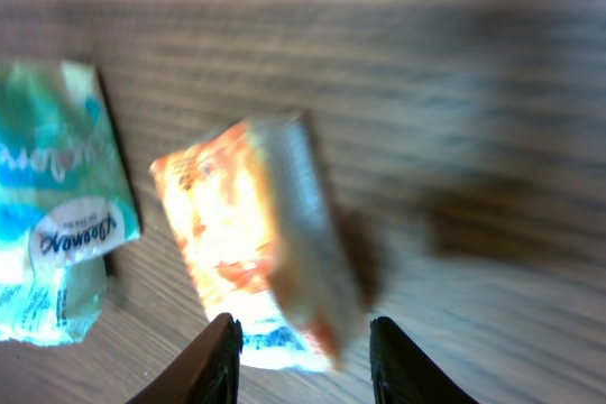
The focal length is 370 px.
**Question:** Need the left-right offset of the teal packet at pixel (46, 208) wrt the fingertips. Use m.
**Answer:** 0.10 left

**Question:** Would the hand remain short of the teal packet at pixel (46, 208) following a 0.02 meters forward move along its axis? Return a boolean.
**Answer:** True

